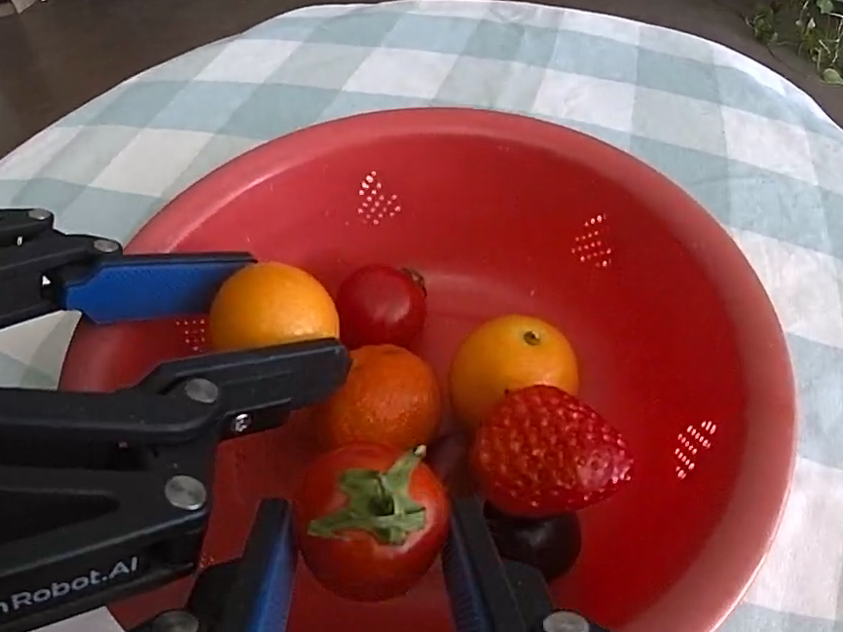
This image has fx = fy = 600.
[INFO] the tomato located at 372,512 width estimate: 3 cm
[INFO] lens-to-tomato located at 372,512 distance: 10 cm
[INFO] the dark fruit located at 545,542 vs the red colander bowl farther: the red colander bowl
